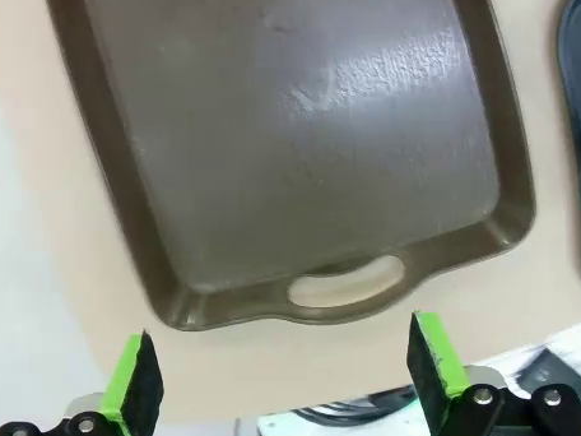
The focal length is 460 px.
The range from the camera to pixel (567, 9) is 26.8 cm.
Looking through the camera, pixel (9, 64) is about 30.7 cm away.
From the camera's viewpoint, the closer of pixel (283, 10) and pixel (187, 205) is pixel (283, 10).
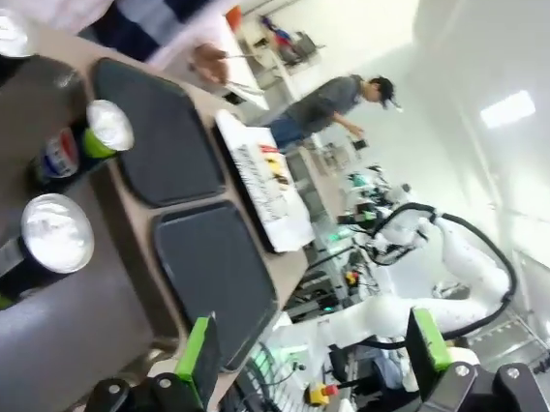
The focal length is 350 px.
The range from the camera to pixel (447, 144) is 391.2 cm.
Looking through the camera, pixel (329, 33) is about 373.6 cm away.
From the camera's viewpoint, the closer of pixel (301, 336) and pixel (188, 220) is pixel (188, 220).
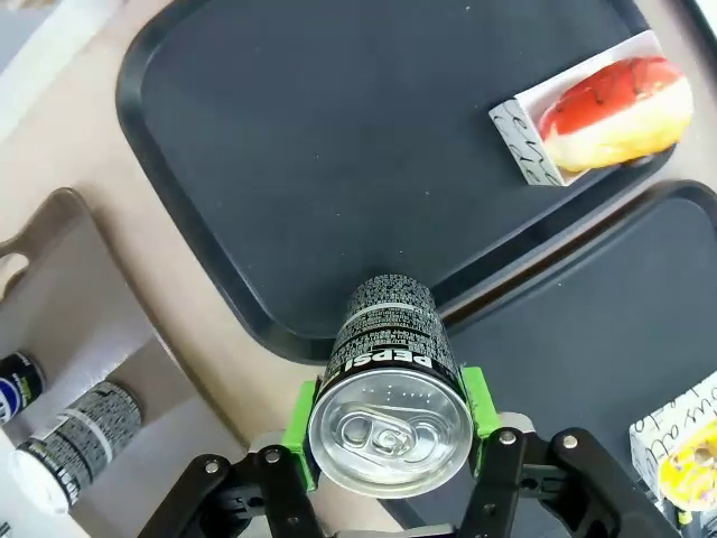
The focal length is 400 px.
The range from the camera to pixel (334, 467) is 11.6 cm.
Looking through the camera, pixel (133, 276) is about 25.6 cm away.
